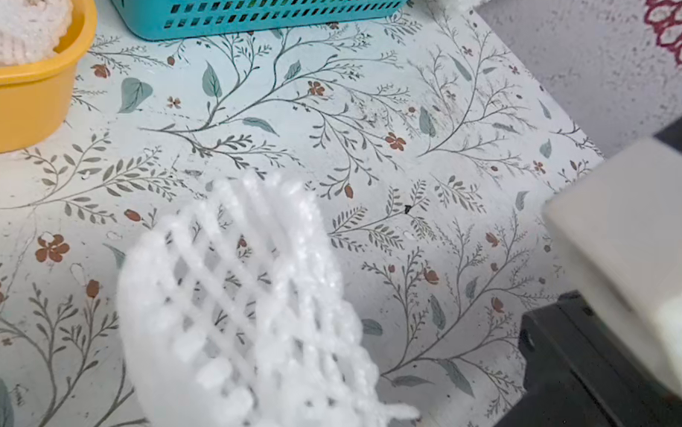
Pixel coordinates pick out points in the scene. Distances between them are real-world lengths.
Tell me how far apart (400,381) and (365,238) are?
9.3cm

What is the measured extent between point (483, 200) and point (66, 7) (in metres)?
0.33

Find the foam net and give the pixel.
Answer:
(256,377)

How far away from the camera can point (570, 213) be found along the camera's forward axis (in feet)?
0.31

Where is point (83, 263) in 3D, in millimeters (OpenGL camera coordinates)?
(-132, -24, -237)

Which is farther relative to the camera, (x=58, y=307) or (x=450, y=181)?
(x=450, y=181)

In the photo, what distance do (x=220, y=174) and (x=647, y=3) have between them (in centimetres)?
48.0

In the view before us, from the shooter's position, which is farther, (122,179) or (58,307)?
(122,179)

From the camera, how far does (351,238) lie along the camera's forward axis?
13.30 inches

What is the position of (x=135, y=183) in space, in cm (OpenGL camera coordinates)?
(-12.0, 1.6, -27.7)

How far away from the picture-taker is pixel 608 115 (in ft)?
2.01

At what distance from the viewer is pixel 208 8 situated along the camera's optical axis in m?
0.34

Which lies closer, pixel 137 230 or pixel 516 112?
pixel 137 230

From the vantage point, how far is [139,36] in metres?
0.34

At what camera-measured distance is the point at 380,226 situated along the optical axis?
14.07 inches

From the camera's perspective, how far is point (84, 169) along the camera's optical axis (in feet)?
0.87

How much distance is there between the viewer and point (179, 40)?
35.9cm

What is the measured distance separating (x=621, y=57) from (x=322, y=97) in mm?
362
